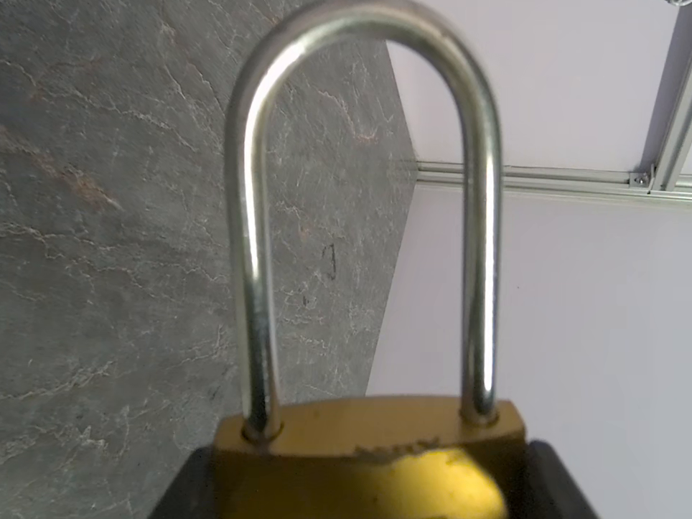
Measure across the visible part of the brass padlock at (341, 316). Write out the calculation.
Actual size ≈ 4.5 cm
Opposite edges: (237, 316), (495, 316)
Apparent size = 495 − 237 = 258 px
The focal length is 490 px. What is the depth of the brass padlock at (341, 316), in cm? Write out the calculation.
Depth = focal length × actual size ÷ apparent size = 490 × 4.5 ÷ 258 = 8.5 cm
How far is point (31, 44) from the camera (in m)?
0.216
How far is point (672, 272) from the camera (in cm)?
72.2
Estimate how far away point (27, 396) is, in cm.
22.6
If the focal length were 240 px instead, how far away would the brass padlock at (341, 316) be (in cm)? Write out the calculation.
Depth = focal length × actual size ÷ apparent size = 240 × 4.5 ÷ 258 = 4.2 cm
